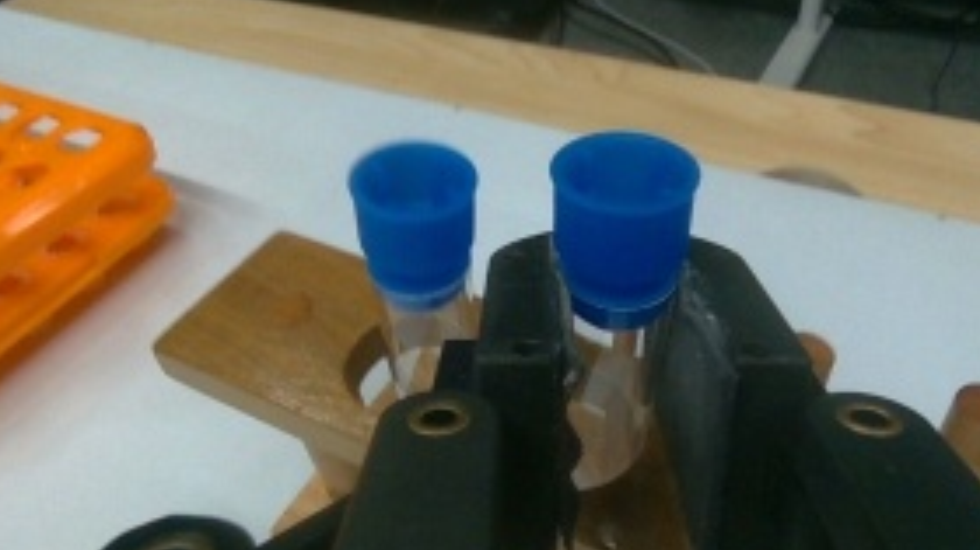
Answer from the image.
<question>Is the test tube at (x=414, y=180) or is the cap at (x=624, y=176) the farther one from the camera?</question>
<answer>The test tube.</answer>
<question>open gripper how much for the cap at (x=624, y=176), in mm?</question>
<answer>Approx. 12 millimeters.</answer>
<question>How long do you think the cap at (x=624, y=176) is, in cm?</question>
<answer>Approx. 1.9 centimeters.</answer>
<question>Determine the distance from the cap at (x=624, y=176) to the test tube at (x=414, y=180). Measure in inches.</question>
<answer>Approx. 1.4 inches.</answer>
